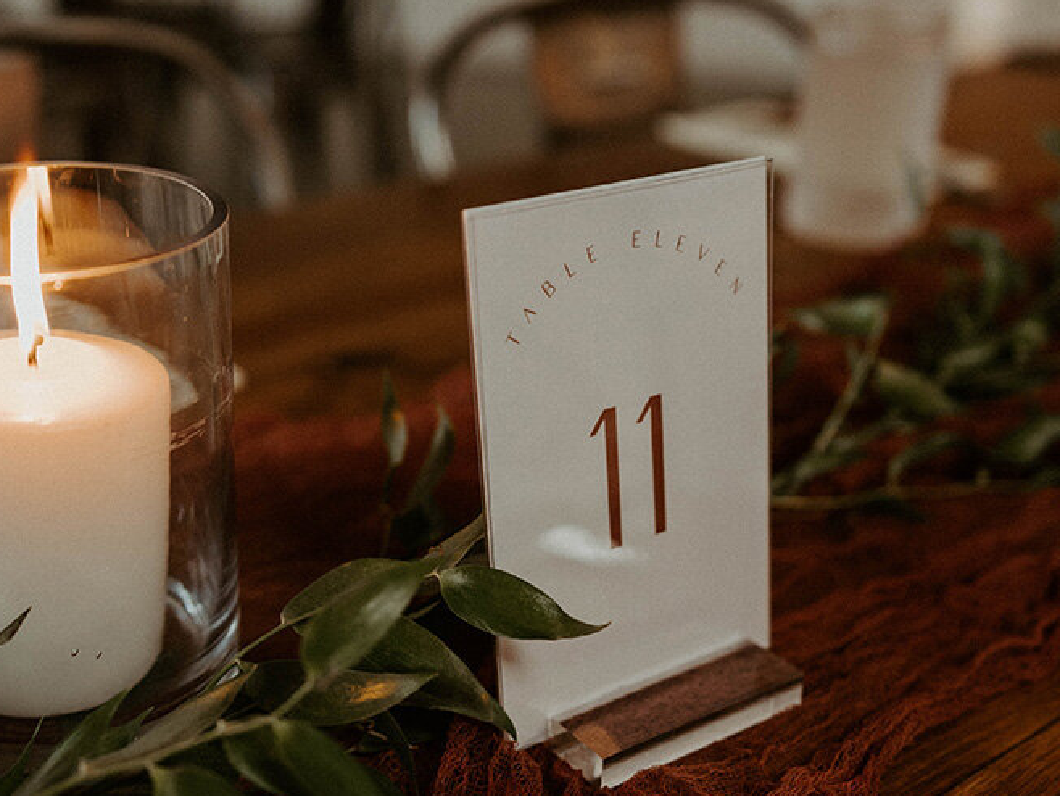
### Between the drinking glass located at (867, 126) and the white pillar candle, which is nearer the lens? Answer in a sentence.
In the depth comparison of the white pillar candle and the drinking glass located at (867, 126), the closer one is the white pillar candle.

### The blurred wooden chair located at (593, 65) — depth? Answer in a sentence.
The distance between the camera and the blurred wooden chair located at (593, 65) comes out to 1.386 m.

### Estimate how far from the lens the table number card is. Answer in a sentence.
In this image, the depth of the table number card is roughly 0.475 m.

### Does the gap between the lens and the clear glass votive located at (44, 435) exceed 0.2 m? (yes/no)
Yes.

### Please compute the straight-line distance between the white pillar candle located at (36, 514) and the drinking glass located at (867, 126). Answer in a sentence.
The real-world distance between the white pillar candle located at (36, 514) and the drinking glass located at (867, 126) is approximately 0.608 m.

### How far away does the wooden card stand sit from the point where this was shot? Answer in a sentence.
The wooden card stand is at a depth of 0.474 m.

